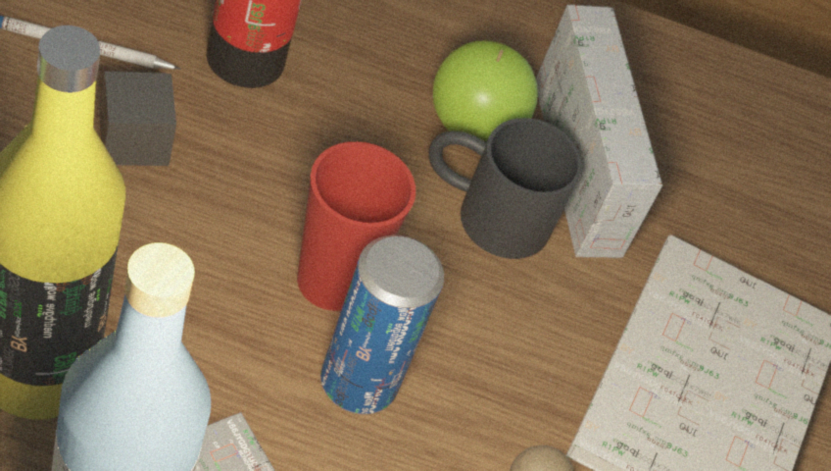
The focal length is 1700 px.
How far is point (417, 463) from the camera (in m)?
1.101
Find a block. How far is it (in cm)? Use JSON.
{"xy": [138, 118], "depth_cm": 115.8}
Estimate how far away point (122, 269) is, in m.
1.138
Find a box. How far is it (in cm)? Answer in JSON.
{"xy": [599, 130], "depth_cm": 119.3}
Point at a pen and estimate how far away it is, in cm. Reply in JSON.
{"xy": [105, 47], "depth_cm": 123.9}
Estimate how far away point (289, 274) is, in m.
1.167
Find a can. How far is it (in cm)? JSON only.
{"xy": [381, 323], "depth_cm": 102.6}
